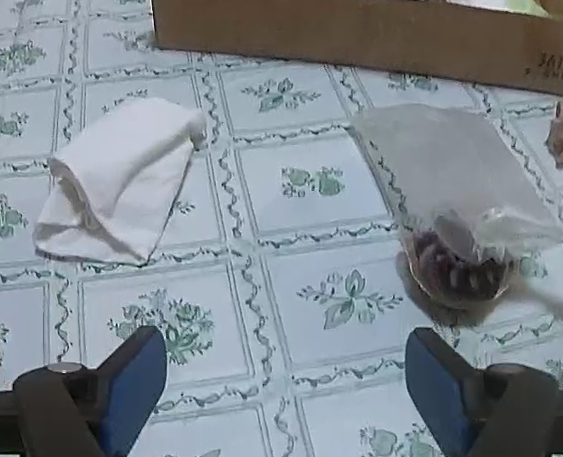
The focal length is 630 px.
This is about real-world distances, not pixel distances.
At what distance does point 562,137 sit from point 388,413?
23.2 centimetres

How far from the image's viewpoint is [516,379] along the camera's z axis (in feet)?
0.32

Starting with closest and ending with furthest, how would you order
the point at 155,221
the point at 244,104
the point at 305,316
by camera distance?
the point at 305,316
the point at 155,221
the point at 244,104

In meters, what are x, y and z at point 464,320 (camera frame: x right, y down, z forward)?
(0.098, 0.050, 0.328)

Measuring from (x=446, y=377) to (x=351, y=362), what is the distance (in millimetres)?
203

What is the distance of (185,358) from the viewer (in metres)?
0.31

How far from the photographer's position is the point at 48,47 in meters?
0.47

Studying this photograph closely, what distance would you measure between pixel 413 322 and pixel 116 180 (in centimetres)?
17.8

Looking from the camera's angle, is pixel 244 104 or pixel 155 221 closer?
pixel 155 221

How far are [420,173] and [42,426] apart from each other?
34.3cm

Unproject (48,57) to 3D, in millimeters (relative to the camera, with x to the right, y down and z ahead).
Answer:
(-184, -132, 462)

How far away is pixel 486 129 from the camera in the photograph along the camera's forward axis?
1.383 feet

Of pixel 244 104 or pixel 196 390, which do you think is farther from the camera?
pixel 244 104

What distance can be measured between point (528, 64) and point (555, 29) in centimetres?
3.6

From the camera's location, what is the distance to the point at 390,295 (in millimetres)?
338

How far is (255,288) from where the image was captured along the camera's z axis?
33.8 cm

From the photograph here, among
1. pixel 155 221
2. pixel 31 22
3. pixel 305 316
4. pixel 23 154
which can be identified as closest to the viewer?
pixel 305 316

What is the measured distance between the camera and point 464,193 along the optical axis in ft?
1.26

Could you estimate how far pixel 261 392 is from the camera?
0.30 meters

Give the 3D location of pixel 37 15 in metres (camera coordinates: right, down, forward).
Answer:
(-0.212, -0.182, 0.501)

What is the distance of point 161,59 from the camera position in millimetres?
469

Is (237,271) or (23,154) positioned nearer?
(237,271)

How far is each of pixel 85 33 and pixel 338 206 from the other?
265 millimetres
